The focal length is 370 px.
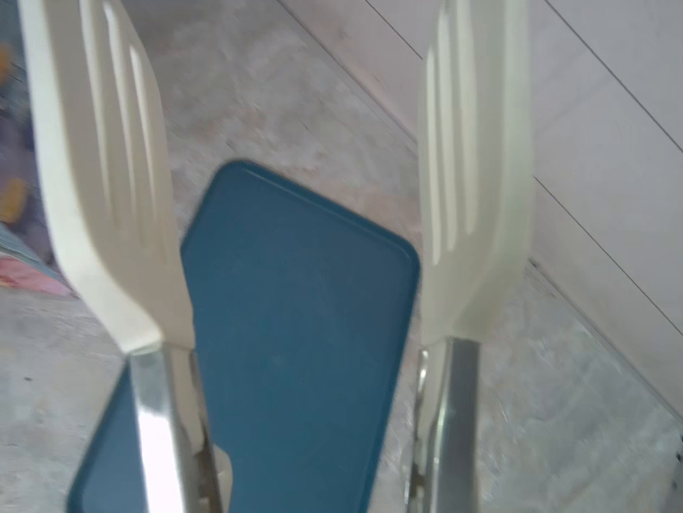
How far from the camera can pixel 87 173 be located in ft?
0.21

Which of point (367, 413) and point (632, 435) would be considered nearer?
point (367, 413)

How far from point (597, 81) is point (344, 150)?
269 millimetres

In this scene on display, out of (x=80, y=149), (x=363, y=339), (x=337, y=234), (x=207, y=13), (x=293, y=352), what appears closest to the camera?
(x=80, y=149)

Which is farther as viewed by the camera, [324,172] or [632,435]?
[632,435]

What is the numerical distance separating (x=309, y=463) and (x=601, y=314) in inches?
19.02

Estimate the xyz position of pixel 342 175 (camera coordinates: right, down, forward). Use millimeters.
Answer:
(-2, -93, 484)

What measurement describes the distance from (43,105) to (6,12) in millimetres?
157

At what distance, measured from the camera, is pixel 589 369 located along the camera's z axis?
542 mm

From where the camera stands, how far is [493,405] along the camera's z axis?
0.46m

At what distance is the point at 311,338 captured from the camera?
391 mm

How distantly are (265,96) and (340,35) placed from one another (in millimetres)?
146

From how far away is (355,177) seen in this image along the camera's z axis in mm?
490

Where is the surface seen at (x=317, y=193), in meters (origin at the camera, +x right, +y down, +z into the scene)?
(-0.032, -0.067, 0.448)

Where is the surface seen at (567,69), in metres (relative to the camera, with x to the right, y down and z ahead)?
(0.229, -0.175, 0.424)

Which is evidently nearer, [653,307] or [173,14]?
[173,14]

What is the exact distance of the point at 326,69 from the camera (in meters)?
0.53

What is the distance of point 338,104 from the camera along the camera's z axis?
519 millimetres

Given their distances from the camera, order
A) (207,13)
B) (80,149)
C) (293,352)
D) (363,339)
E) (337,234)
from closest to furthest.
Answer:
(80,149) < (293,352) < (363,339) < (337,234) < (207,13)

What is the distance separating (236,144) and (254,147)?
0.02 meters

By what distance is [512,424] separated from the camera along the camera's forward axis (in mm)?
464

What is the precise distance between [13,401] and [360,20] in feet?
1.81

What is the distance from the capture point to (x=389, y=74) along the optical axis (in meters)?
0.54
